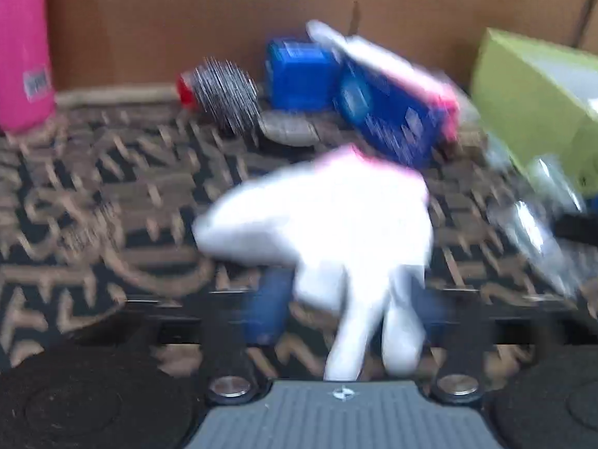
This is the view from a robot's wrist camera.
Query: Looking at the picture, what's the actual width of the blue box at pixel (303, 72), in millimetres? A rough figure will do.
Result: Approximately 66 mm.
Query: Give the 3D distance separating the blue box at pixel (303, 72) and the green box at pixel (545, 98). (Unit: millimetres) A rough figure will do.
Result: Approximately 215 mm.
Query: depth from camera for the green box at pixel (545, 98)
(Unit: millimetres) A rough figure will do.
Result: Approximately 298 mm.
